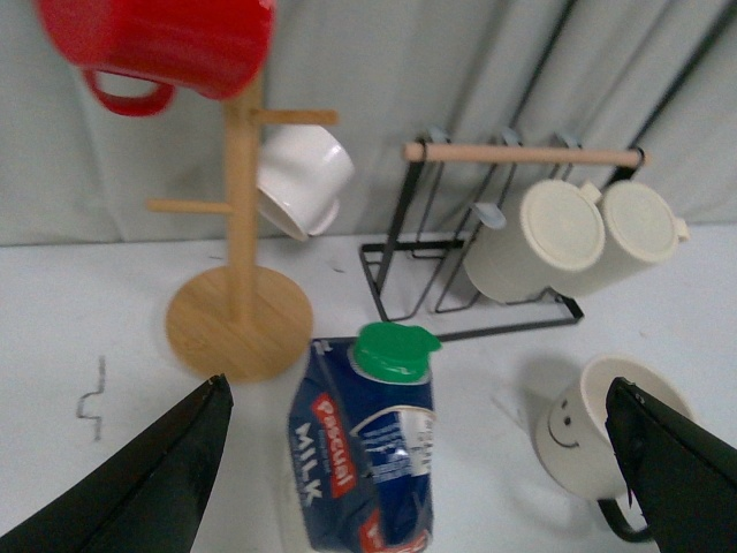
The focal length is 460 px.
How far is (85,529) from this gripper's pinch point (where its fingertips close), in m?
0.063

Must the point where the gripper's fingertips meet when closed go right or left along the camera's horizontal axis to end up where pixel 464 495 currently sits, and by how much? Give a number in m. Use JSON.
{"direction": "right", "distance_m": 0.064}

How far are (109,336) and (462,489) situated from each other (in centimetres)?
30.8

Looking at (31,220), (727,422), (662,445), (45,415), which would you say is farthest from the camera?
(727,422)

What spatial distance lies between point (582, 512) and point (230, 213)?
0.348m

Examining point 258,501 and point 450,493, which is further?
point 450,493

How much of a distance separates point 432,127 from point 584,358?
279mm

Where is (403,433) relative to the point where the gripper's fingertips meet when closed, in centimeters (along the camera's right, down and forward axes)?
(0.3, 3.0, 5.7)

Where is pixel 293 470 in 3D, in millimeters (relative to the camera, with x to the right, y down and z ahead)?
(-38, 95, 232)

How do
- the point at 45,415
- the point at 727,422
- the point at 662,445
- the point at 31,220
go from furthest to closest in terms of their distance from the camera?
the point at 727,422
the point at 31,220
the point at 45,415
the point at 662,445

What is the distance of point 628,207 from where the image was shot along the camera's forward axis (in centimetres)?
37.3

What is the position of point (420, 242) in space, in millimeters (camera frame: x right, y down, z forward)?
(58, -46, 512)

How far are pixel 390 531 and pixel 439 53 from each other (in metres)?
0.338

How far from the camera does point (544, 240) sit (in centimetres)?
33.2

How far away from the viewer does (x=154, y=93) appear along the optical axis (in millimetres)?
223

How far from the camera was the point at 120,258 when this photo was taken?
1.417 ft

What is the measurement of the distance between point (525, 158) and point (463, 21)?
0.115 m

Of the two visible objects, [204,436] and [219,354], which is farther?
[219,354]

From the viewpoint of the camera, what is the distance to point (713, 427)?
44.8 centimetres

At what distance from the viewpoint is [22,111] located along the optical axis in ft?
1.006

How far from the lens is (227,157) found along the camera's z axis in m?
0.274

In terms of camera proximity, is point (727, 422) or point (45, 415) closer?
point (45, 415)

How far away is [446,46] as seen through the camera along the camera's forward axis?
14.09 inches

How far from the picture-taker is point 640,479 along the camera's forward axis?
0.288 ft

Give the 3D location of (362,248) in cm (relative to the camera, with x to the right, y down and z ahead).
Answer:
(-0.7, -3.8, 49.3)

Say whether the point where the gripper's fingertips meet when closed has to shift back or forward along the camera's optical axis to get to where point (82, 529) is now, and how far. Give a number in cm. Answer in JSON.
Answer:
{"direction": "back", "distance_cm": 4.2}

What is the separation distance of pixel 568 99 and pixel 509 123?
0.179ft
